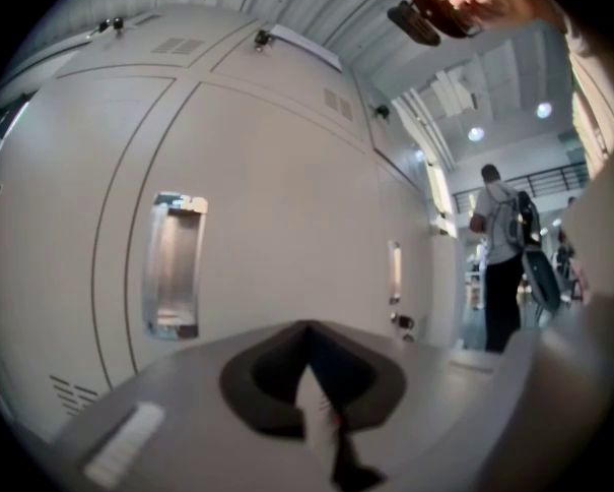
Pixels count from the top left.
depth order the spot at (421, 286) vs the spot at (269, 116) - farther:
the spot at (421, 286)
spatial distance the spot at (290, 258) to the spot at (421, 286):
34.2 centimetres
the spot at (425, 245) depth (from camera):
35.1 centimetres
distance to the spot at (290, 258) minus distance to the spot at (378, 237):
-8.0 centimetres
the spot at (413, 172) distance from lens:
37.4 centimetres
